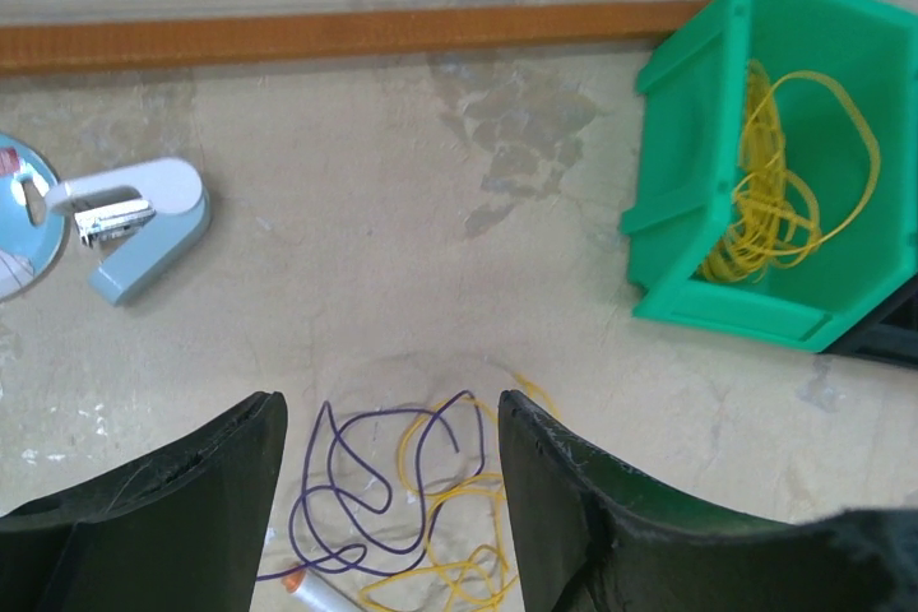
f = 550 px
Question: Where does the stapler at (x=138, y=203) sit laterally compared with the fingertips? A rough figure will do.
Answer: left 12 centimetres

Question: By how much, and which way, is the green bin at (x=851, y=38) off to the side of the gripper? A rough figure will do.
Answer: right 24 centimetres

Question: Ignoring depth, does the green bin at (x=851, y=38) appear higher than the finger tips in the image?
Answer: yes

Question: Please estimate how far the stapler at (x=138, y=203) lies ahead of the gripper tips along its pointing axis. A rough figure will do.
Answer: approximately 12 centimetres

